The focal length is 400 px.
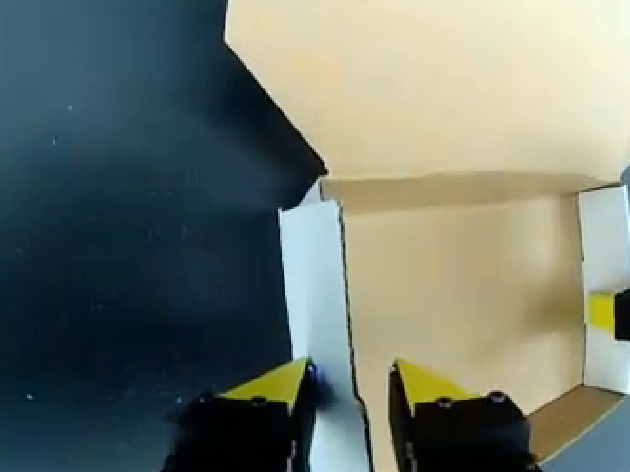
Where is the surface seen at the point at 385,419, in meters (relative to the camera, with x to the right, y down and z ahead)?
(0.031, 0.086, 0.171)

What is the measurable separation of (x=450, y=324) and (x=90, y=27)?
213 millimetres

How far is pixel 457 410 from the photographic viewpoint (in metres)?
0.079

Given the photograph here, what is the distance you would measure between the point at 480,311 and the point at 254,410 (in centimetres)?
14.3

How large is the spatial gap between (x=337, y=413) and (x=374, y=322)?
0.058 meters

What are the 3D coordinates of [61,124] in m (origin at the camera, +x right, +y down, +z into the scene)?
(-0.102, -0.042, 0.133)

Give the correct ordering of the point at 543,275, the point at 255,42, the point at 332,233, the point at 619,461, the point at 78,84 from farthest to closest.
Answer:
the point at 619,461 → the point at 543,275 → the point at 78,84 → the point at 332,233 → the point at 255,42

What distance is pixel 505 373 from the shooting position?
0.637 feet

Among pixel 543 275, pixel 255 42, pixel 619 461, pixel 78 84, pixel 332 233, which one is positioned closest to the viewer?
pixel 255 42

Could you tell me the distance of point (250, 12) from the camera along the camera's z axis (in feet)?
0.291

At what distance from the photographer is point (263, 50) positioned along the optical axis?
9.5 cm

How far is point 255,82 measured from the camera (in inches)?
6.23

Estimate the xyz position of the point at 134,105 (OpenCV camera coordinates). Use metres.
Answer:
(-0.073, -0.051, 0.143)

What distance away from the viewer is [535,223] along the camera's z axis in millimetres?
203

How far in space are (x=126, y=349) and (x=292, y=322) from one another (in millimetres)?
67

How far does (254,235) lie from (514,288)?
0.140 meters

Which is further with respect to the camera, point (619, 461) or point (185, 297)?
point (619, 461)

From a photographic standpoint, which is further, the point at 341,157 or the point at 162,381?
the point at 162,381

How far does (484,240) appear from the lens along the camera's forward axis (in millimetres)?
190

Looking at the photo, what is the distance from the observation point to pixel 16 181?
127 millimetres

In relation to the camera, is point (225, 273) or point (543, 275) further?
point (543, 275)

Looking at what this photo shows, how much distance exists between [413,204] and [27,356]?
177mm

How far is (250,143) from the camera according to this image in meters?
0.157
